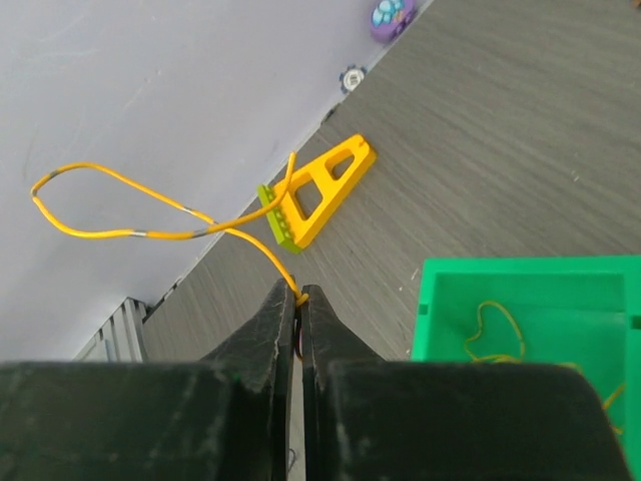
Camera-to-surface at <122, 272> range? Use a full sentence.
The camera sees the surface at <122, 272> at a depth of 62.6 centimeters.
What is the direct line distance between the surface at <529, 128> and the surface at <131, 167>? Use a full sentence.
The distance separating the surface at <529, 128> and the surface at <131, 167> is roughly 44.6 centimeters.
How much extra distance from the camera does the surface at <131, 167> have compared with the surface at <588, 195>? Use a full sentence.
The depth of the surface at <131, 167> exceeds that of the surface at <588, 195> by 21.2 centimeters.
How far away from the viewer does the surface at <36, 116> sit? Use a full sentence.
The depth of the surface at <36, 116> is 45.3 centimeters.
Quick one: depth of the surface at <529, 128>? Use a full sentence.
The photo places the surface at <529, 128> at a depth of 37.3 centimeters.
